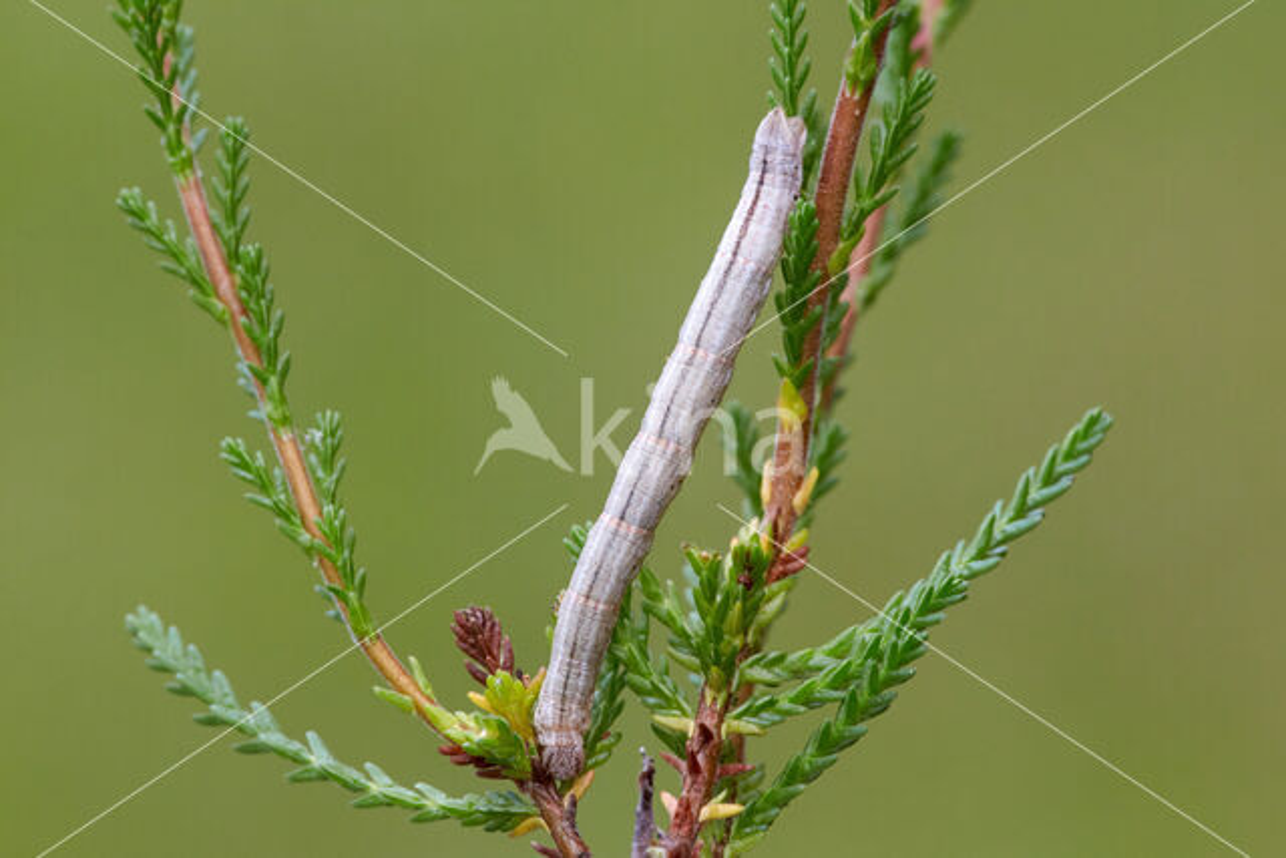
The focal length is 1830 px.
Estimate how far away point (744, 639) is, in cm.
6.1
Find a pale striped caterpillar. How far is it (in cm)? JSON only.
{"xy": [668, 441], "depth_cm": 6.6}
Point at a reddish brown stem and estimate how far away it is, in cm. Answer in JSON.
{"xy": [282, 435], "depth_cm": 6.5}
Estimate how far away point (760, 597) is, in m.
0.060
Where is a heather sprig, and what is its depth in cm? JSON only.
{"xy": [310, 748], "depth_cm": 6.2}
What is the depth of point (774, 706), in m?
0.060
